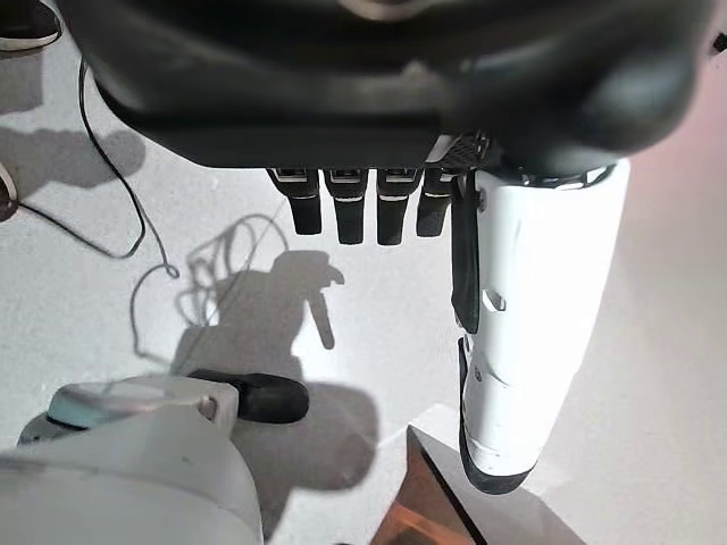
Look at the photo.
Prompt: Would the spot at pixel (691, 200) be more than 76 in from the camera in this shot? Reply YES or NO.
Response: NO

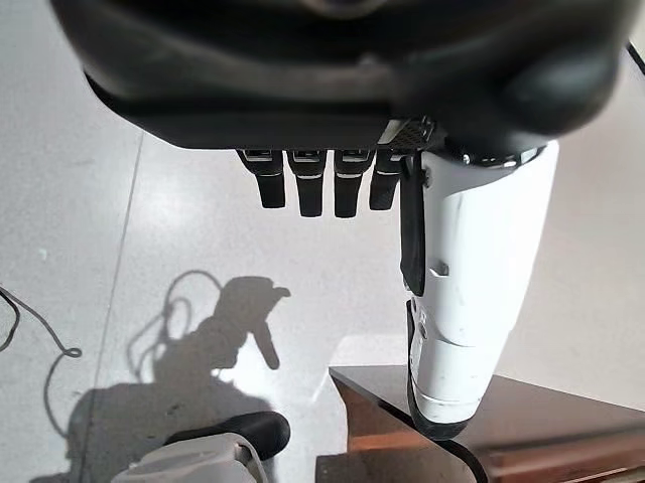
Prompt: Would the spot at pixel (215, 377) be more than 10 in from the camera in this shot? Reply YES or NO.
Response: YES

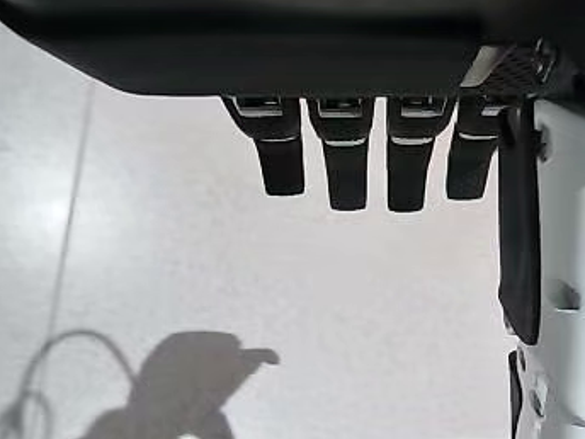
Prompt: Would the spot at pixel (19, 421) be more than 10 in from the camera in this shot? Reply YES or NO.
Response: YES

